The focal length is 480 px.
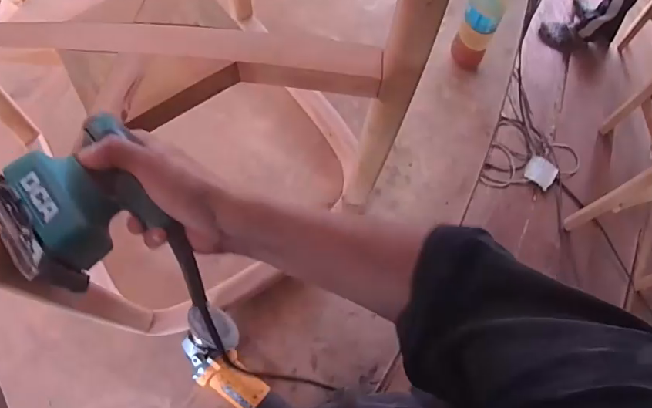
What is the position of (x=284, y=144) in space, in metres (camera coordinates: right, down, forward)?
(-0.082, -0.117, 0.938)

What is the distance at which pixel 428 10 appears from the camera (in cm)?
39.3

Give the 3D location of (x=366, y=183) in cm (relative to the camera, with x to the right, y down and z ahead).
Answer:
(6.4, -3.1, 74.8)

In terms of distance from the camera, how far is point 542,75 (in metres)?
1.92

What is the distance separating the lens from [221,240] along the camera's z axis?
1.168 feet

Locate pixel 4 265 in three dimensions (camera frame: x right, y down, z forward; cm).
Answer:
(-23.2, 5.1, 28.9)

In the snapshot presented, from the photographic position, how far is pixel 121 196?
13.50 inches

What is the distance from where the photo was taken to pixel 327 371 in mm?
785

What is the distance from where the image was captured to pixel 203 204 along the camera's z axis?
1.101 feet

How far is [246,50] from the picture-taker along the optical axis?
1.649 feet

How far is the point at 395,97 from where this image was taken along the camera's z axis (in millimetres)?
521

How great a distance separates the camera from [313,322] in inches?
31.95
